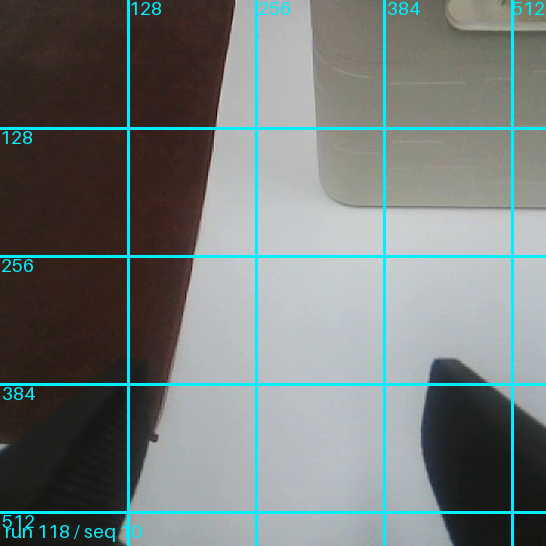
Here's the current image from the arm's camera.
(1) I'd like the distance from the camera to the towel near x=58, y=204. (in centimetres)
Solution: 47.8
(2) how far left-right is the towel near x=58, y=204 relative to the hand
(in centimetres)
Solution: 18.2 left
